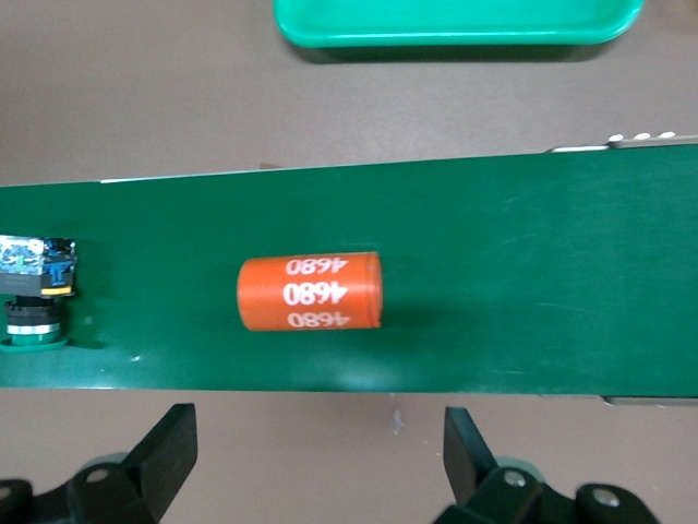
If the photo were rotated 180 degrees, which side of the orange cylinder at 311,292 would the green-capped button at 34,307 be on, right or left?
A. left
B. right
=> B
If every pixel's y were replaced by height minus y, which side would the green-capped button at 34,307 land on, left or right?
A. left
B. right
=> A
